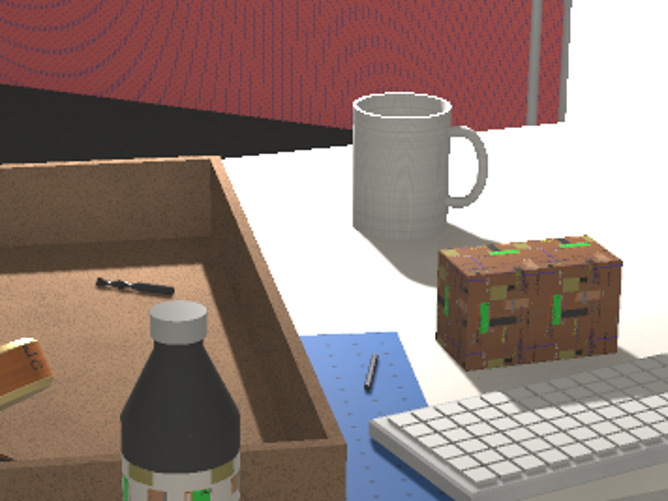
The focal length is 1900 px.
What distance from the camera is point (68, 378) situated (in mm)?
1394

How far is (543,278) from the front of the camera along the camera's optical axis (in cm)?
141.4

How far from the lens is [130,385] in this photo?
1382 millimetres

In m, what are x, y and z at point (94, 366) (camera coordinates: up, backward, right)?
(-0.087, -1.414, -0.178)

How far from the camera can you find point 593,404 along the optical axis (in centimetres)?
132.5

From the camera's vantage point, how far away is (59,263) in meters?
1.62

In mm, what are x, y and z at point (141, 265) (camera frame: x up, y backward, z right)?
(-13, -1622, -164)

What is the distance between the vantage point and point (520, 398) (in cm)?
133.4

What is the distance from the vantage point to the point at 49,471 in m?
1.10

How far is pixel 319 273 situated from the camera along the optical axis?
63.69 inches

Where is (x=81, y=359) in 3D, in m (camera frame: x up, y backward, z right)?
(-0.082, -1.427, -0.190)

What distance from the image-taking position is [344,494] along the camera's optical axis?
3.729 ft
